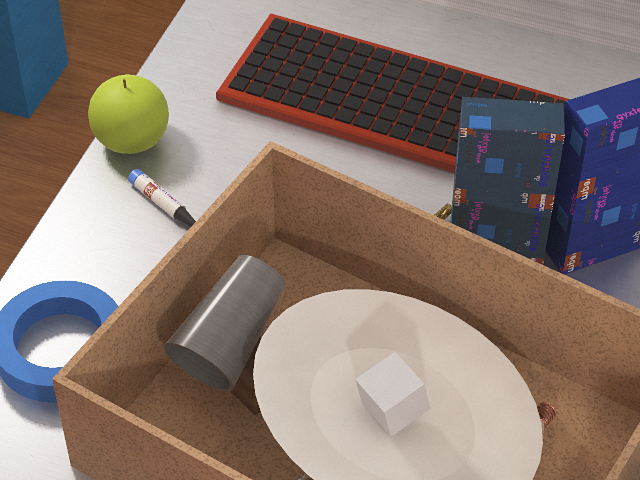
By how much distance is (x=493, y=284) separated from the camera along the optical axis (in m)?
1.307

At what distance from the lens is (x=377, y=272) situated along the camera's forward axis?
138.7 centimetres

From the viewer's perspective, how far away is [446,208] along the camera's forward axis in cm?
145.0

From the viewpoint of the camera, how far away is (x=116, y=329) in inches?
48.64

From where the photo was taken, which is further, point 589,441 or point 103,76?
point 103,76

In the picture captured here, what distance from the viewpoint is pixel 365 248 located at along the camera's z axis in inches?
54.06

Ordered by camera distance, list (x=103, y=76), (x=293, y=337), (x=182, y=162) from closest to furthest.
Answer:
(x=293, y=337) → (x=182, y=162) → (x=103, y=76)

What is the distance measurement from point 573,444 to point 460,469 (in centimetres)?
12.2

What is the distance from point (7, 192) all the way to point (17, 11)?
0.983 feet

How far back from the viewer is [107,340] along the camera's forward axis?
4.034 ft

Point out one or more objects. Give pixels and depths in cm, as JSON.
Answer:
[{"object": "cup", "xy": [227, 324], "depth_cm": 125.1}, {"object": "block", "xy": [393, 394], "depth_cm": 119.8}]

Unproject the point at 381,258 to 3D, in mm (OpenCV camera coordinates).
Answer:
(54, 16, 1370)

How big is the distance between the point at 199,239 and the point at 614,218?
369mm

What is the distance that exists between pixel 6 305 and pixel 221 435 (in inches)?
8.90

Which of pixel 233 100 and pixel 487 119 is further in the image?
pixel 233 100

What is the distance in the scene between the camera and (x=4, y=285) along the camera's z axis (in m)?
1.406

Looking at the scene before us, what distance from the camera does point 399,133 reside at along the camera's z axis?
59.42 inches

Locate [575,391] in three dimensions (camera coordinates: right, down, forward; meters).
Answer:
(0.216, 0.128, 1.327)
